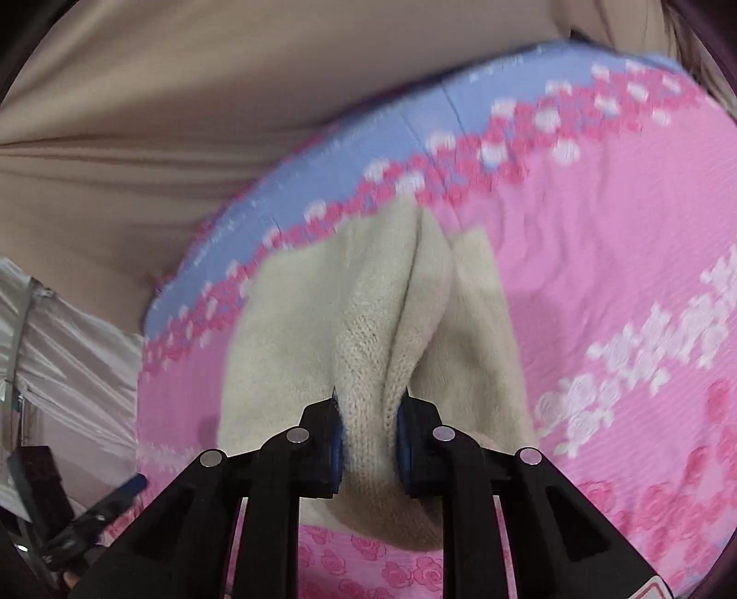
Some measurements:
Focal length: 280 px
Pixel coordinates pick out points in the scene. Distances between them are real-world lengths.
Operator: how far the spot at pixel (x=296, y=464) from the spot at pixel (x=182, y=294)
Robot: Roughly 66 centimetres in a straight line.
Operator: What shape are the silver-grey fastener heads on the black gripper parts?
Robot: The fastener heads are round.
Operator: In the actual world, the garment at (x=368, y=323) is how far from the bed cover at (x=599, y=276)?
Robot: roughly 20 centimetres
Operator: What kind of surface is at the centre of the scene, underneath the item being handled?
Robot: It is a pink fabric surface with a floral pattern and a blue band.
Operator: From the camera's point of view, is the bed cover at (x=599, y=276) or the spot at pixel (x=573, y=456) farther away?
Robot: The bed cover at (x=599, y=276) is deeper.
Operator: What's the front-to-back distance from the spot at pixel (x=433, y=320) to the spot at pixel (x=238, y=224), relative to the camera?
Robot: It's 39 centimetres farther away.
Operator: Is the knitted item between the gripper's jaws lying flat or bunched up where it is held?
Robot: Bunched up
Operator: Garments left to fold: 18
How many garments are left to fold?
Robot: There are 18 garments left to fold.
